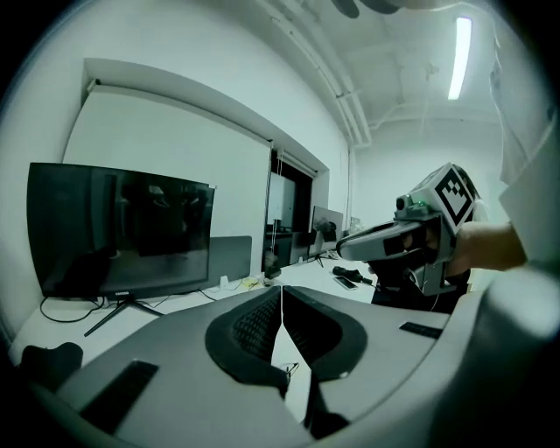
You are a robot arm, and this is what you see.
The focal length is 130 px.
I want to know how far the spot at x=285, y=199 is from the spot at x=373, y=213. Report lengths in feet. 7.0 feet
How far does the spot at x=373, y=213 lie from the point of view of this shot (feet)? 8.2 feet
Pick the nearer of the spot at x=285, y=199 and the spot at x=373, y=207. the spot at x=285, y=199
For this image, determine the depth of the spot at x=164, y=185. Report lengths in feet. 1.1 feet
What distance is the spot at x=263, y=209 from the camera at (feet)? 3.6 feet
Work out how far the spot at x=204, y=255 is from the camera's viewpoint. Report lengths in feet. 1.5 feet
